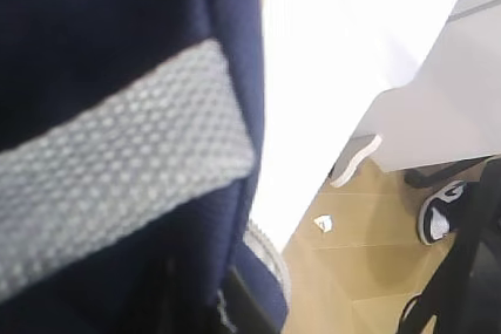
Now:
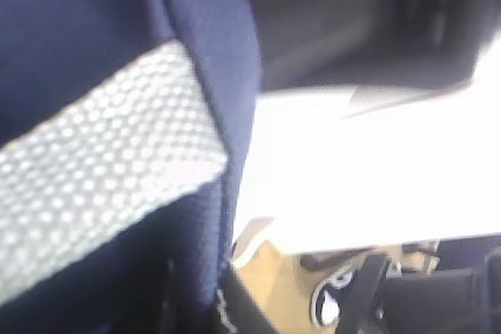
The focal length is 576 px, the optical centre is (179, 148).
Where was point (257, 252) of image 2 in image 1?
[358, 169]
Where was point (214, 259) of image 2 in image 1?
moved
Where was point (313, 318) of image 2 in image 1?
[422, 234]
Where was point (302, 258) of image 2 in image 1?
[407, 174]
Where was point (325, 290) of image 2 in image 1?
[431, 206]
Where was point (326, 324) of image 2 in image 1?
[436, 239]
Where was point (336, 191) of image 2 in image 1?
[445, 100]
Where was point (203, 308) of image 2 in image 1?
on the gripper
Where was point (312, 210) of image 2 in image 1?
[418, 122]
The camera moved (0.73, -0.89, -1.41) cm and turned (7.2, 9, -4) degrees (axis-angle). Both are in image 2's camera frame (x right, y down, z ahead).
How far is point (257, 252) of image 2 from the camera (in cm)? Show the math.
In image 1: (358, 169)
Lens distortion: small
Corrected for the turn = (358, 169) rotated by (-7.2, -9, 4) degrees = (260, 249)
Shift in x = 260 − 257 = 3 px, too small to triangulate
Depth by eye ≈ 173.4 cm
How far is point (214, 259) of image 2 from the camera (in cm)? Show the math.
In image 1: it moved, so can't triangulate
Depth by eye ≈ 9.7 cm
